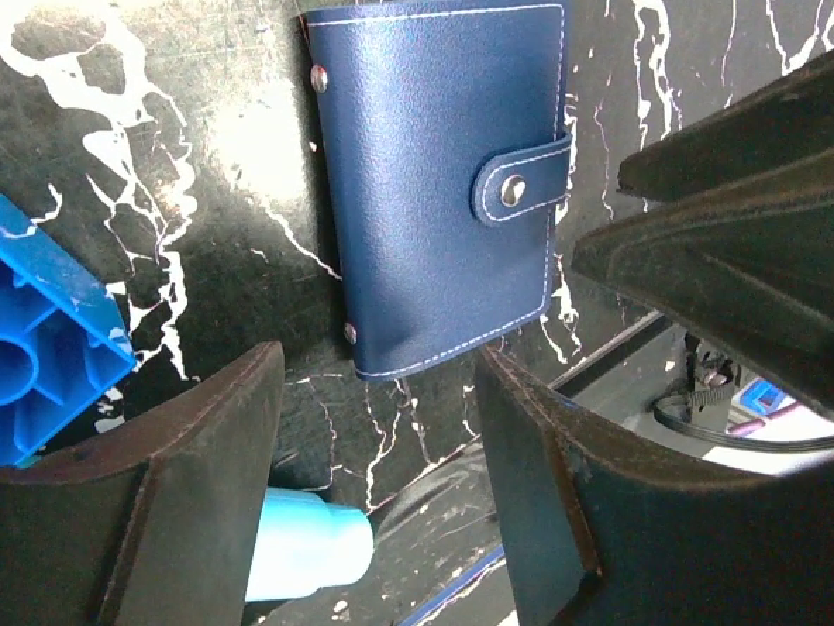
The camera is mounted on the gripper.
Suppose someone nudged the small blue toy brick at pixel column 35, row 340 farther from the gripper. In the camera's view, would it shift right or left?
Left
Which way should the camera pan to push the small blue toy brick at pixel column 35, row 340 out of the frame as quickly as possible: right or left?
Right
